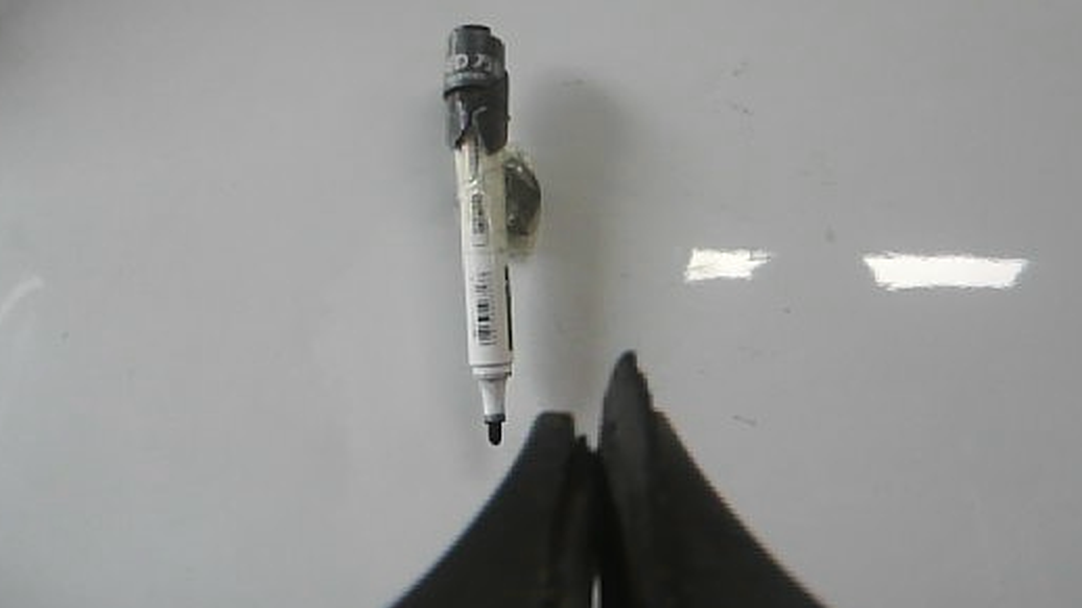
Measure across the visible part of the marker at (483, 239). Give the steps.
Actual span ≈ 13.9 cm
Endpoints: (472, 25), (494, 444)
Apparent span = √((494 − 472)² + (444 − 25)²) = 420 px
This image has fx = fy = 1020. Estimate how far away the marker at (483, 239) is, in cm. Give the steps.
Depth = focal length × actual span ÷ apparent span = 1020 × 13.9 ÷ 420 = 33.8 cm
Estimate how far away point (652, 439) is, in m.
0.10
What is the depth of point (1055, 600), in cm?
34.0
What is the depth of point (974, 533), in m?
0.34
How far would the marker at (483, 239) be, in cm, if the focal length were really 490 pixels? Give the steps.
Depth = focal length × actual span ÷ apparent span = 490 × 13.9 ÷ 420 = 16.2 cm
